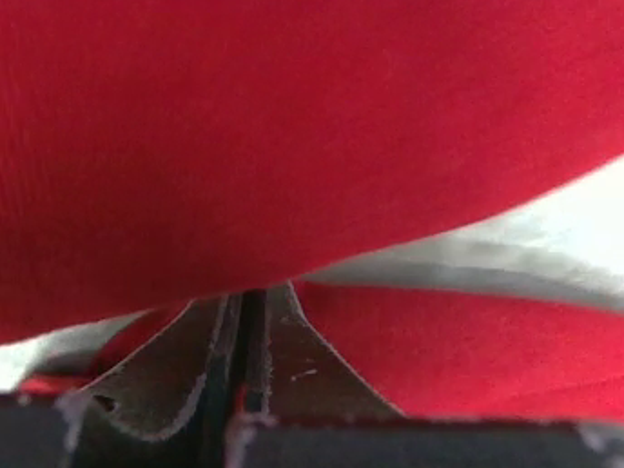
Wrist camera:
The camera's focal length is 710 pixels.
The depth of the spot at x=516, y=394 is 0.19m.
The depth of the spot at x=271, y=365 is 0.09m.
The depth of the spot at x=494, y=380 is 0.19m.
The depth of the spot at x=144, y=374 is 0.09m.
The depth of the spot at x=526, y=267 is 0.18m.
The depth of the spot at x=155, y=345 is 0.10m.
